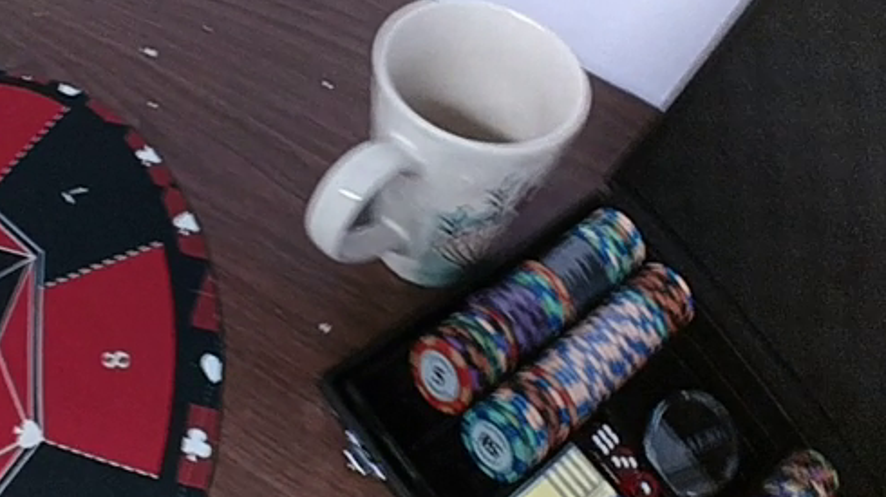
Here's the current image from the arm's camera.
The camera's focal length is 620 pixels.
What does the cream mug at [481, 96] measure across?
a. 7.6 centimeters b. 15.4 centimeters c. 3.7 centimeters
a. 7.6 centimeters
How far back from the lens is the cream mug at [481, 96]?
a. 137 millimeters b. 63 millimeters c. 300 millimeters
c. 300 millimeters
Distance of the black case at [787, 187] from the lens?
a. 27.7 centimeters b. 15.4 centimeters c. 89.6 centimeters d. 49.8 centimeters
a. 27.7 centimeters
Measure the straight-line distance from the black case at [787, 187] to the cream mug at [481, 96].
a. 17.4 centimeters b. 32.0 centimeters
a. 17.4 centimeters
